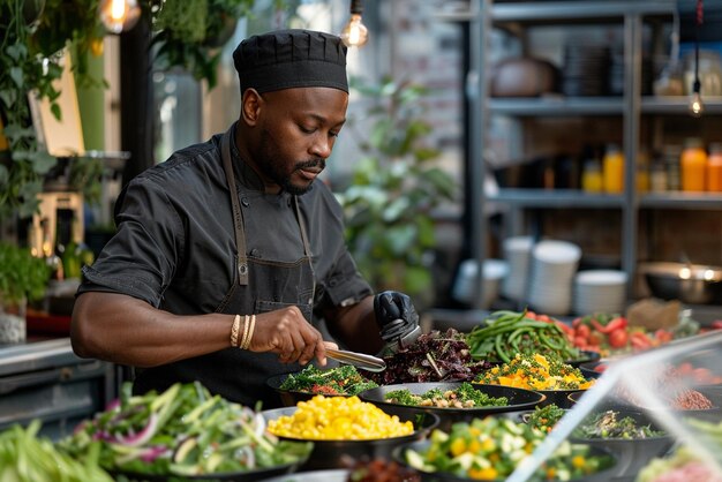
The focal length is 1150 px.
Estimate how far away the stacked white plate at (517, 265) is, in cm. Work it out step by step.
Edges: (518, 236), (517, 302)
Actual size ~ 40.2 cm
Size in the image = sqrt((518 - 517)**2 + (302 - 236)**2) = 66 px
Depth = focal length * actual size / size in the image = 1150 * 40.2 / 66 = 700.5 cm
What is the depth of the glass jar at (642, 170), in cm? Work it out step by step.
Edges: (643, 149), (643, 192)
Actual size ~ 25.7 cm
Size in the image = 192 - 149 = 43 px
Depth = focal length * actual size / size in the image = 1150 * 25.7 / 43 = 687.3 cm
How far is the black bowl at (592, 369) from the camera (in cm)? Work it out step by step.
Edges: (579, 368), (607, 363)
Actual size ~ 8.4 cm
Size in the image = sqrt((607 - 579)**2 + (368 - 363)**2) = 28 px
Depth = focal length * actual size / size in the image = 1150 * 8.4 / 28 = 345.0 cm
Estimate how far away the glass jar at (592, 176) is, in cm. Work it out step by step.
Edges: (592, 159), (592, 193)
Actual size ~ 20.3 cm
Size in the image = 193 - 159 = 34 px
Depth = focal length * actual size / size in the image = 1150 * 20.3 / 34 = 686.6 cm
